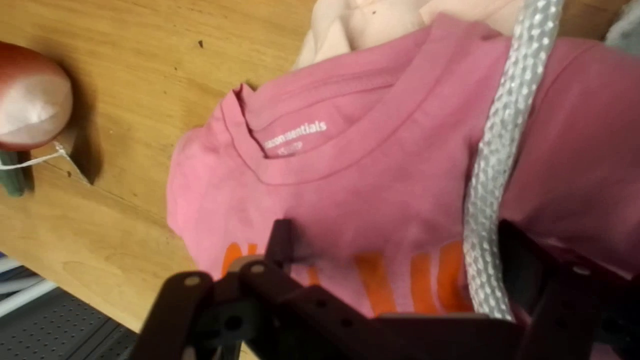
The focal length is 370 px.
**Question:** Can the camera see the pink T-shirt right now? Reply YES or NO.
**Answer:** YES

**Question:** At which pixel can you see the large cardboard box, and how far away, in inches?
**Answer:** This image doesn't seem to have a large cardboard box in it.

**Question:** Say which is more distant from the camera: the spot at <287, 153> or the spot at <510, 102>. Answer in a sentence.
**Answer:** Of the spot at <287, 153> and the spot at <510, 102>, the more remote from the camera is the spot at <287, 153>.

